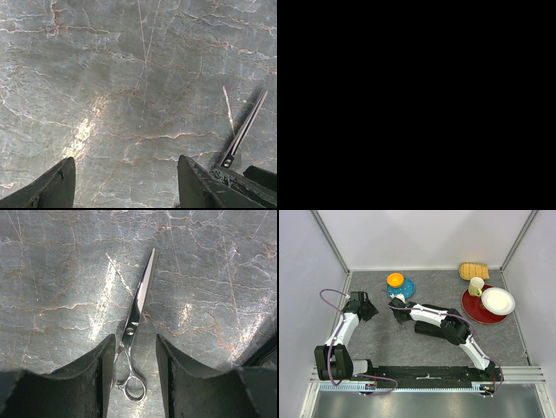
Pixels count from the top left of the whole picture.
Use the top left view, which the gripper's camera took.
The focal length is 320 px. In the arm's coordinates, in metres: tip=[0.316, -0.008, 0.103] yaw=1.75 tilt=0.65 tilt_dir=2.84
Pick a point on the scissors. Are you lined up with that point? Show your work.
Scissors: at (246, 124)
Where the gripper would land if it went straight down: (86, 114)
Gap right in the image ≈ 0.146 m
Gap up in the image ≈ -0.024 m
Image right, in the arm's axes = (cos(yaw), sin(yaw)) = (cos(1.75), sin(1.75)) = (-0.178, 0.984)
Image up, in the arm's axes = (-sin(yaw), cos(yaw)) = (-0.984, -0.178)
Move = gap right × image right + gap up × image up = 0.146 × (-0.178, 0.984) + (-0.024) × (-0.984, -0.178) = (-0.002, 0.148) m
New position = tip + move = (0.316, -0.008) + (-0.002, 0.148) = (0.314, 0.140) m
Distance to move = √((-0.002)² + 0.148²) = 0.148 m
Lined up (within 0.02 m)? 0.148 ≥ 0.02, so no
